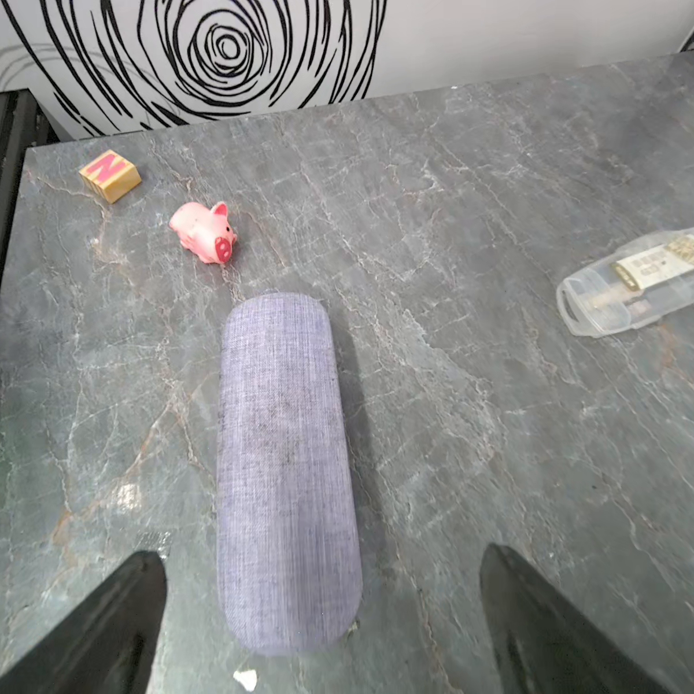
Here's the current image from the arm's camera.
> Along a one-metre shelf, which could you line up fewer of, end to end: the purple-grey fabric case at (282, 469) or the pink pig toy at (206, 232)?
The purple-grey fabric case.
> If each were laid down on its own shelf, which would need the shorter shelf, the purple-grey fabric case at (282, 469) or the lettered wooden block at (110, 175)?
The lettered wooden block.
